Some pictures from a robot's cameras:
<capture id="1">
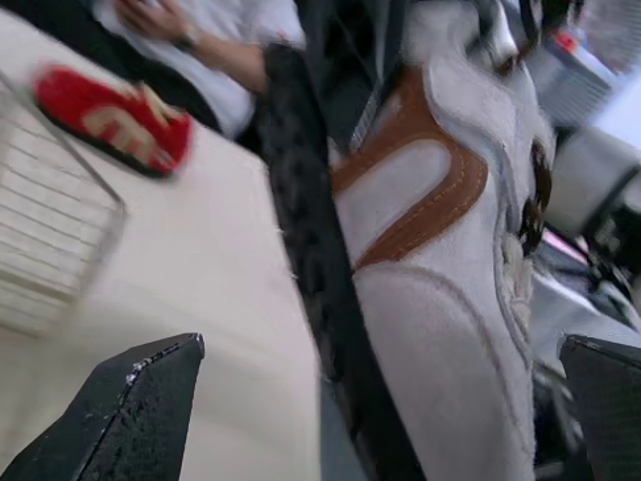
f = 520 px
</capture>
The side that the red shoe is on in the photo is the left.
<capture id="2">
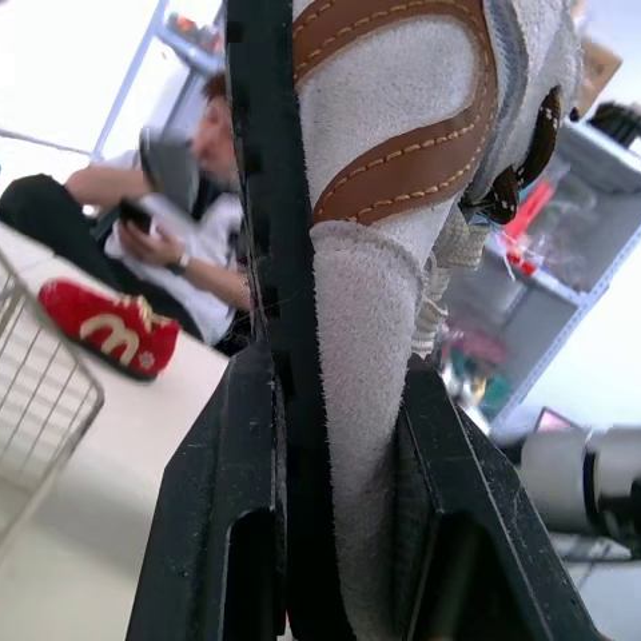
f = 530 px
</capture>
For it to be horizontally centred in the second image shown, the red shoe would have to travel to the right.
